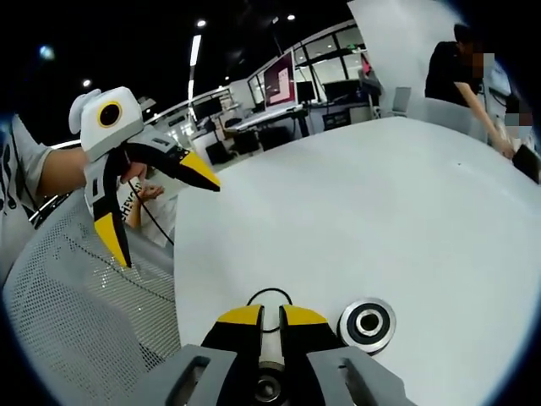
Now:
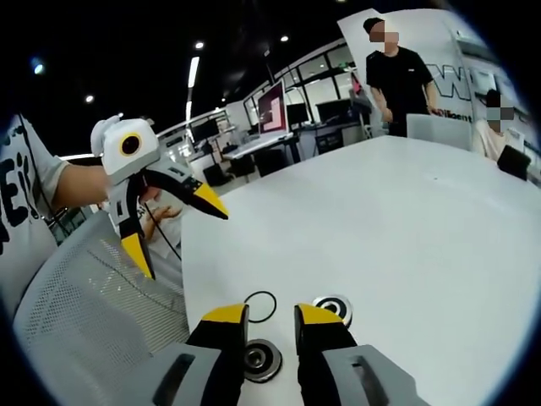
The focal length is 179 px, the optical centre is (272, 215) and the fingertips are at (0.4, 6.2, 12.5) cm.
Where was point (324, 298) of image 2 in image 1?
[361, 303]
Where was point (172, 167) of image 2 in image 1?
[156, 138]
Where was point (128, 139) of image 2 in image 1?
[107, 108]
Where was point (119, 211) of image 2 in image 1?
[95, 191]
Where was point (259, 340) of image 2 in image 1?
[271, 364]
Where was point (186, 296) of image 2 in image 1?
[176, 284]
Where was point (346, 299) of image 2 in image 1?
[388, 306]
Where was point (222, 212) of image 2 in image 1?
[214, 183]
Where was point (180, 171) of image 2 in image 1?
[165, 141]
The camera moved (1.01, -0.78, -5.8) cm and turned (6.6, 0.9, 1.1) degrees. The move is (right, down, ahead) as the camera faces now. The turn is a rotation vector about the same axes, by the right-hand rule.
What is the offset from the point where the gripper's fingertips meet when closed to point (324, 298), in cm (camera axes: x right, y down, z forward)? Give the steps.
In image 1: (361, 303)
Lens distortion: too large to triangulate
Depth by eye ≈ 15.6 cm
Right of the camera ≈ 5.1 cm
Down from the camera ≈ 8.0 cm
Offset = (right, down, depth) - fingertips = (5.1, 8.0, 15.6) - (0.4, 6.2, 12.5) = (4.7, 1.8, 3.1) cm
Would the fingertips close on that exact spot? no
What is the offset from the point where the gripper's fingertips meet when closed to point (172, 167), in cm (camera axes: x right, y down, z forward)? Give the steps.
In image 1: (156, 138)
Lens distortion: too large to triangulate
Depth by eye ≈ 19.1 cm
Right of the camera ≈ -12.2 cm
Down from the camera ≈ -5.9 cm
Offset = (right, down, depth) - fingertips = (-12.2, -5.9, 19.1) - (0.4, 6.2, 12.5) = (-12.6, -12.1, 6.6) cm
Would the fingertips close on that exact spot? no
